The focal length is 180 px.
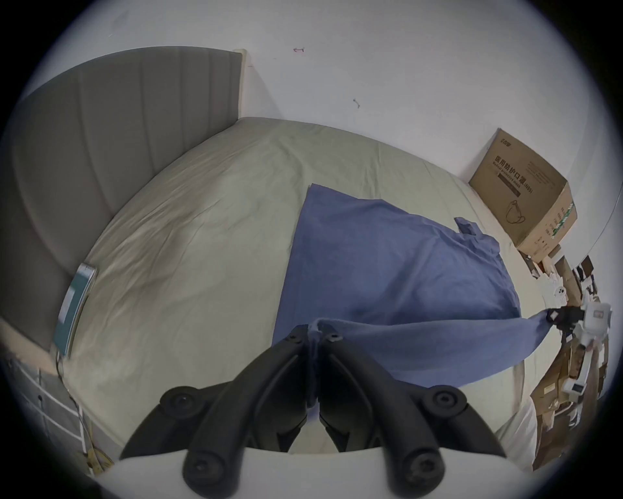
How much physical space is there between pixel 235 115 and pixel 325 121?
45.0cm

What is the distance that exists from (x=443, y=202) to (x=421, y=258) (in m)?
0.355

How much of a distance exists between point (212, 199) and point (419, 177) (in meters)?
0.691

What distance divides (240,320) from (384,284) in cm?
20.4

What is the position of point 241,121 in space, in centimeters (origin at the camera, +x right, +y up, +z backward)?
(-33.7, 61.7, -70.0)

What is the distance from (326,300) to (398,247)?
18.2 centimetres

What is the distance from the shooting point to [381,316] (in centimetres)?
22.5

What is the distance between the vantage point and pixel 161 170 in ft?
1.166

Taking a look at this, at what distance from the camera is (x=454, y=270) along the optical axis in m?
0.315

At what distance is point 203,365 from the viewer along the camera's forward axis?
0.149 meters

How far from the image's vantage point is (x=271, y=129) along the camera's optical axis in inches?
24.81

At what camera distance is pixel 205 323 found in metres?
0.179

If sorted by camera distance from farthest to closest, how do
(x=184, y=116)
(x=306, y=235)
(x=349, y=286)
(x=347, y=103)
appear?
(x=347, y=103) → (x=184, y=116) → (x=306, y=235) → (x=349, y=286)

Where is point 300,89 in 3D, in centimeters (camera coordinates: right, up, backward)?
(-5.6, 77.9, -67.4)

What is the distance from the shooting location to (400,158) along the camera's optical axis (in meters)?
0.707

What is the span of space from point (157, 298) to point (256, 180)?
293 millimetres

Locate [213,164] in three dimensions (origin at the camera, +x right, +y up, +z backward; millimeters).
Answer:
(-247, 215, -390)

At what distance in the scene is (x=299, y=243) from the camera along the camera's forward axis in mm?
276

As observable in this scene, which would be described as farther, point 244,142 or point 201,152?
point 244,142

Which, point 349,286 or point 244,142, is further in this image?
point 244,142

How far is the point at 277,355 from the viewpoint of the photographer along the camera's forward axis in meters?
0.073

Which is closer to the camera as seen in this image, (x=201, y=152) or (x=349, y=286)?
(x=349, y=286)

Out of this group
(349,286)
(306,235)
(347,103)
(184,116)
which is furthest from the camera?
(347,103)
